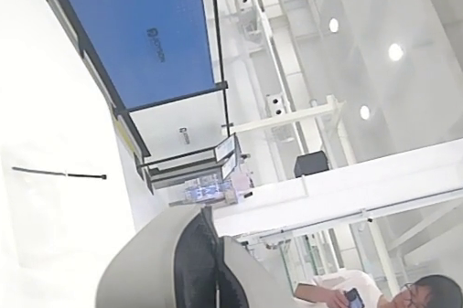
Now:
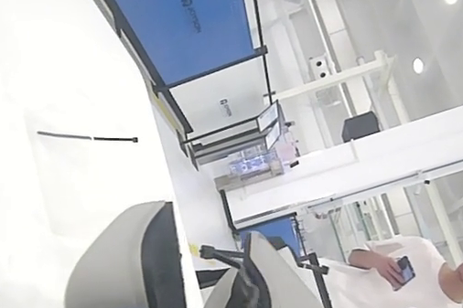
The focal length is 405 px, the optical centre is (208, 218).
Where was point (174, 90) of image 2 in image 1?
[134, 114]
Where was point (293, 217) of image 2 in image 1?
[244, 246]
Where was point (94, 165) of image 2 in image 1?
[64, 192]
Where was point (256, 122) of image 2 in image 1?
[213, 152]
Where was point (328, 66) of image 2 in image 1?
[284, 104]
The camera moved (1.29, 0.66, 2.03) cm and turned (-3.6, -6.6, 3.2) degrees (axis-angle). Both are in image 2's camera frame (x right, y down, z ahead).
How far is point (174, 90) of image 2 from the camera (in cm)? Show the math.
Match in image 1: (134, 114)
Lens distortion: small
With the camera's turn undone = (134, 114) rotated by (3.6, 6.6, -3.2) degrees = (174, 91)
Parallax in y = 91 - 90 = 1 px, too small to triangulate
Depth by eye ≈ 288.3 cm
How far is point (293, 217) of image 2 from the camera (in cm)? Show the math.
Match in image 1: (244, 246)
Lens distortion: small
With the camera's turn undone = (244, 246) rotated by (3.6, 6.6, -3.2) degrees = (292, 217)
Parallax in x = 292 - 293 = -1 px, too small to triangulate
Depth by eye ≈ 385.6 cm
